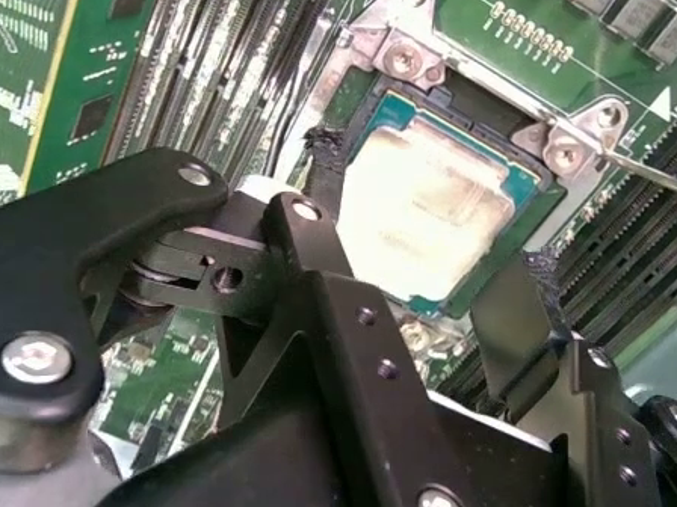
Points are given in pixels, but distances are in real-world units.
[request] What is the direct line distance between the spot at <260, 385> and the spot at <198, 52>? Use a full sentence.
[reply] Measured in 3D, the distance from the spot at <260, 385> to the spot at <198, 52> is 8.5 centimetres.
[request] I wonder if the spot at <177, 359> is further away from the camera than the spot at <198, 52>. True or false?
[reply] true
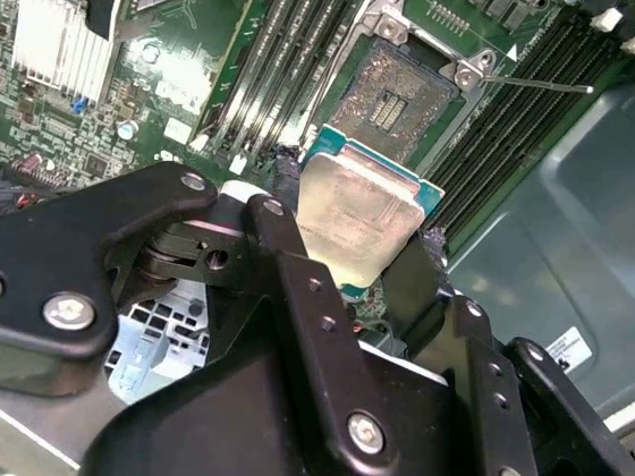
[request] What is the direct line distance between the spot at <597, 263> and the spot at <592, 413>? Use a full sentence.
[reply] Measured in 3D, the distance from the spot at <597, 263> to the spot at <592, 413> is 11.3 centimetres.
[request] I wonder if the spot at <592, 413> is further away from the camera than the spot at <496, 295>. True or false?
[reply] false
